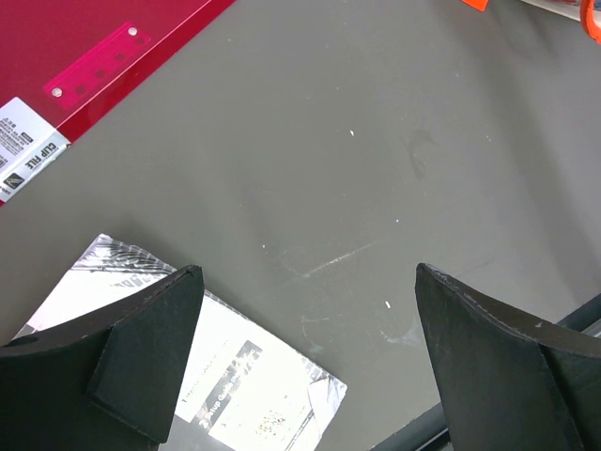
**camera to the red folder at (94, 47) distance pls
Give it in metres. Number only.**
0.322

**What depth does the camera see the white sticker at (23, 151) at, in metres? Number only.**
0.295

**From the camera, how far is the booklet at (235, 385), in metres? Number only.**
0.318

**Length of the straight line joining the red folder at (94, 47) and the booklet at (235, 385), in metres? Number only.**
0.323

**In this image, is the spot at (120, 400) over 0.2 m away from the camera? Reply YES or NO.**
NO

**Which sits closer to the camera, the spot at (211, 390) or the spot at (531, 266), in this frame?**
spot at (211, 390)

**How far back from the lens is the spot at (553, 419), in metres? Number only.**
0.064

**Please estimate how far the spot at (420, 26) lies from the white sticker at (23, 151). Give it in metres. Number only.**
0.436

